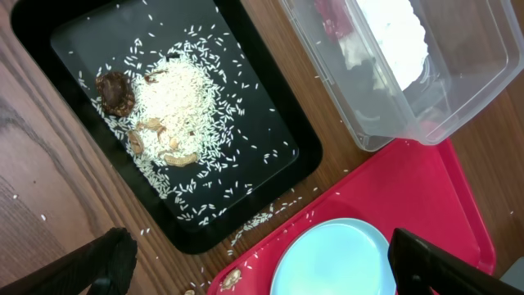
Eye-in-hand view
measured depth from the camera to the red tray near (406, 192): 38.7 centimeters
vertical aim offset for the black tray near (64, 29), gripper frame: 6.3 centimeters up
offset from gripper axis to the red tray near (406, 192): 21.1 centimeters right / 15.6 centimeters down
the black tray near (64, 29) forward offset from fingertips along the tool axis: 20.8 centimeters
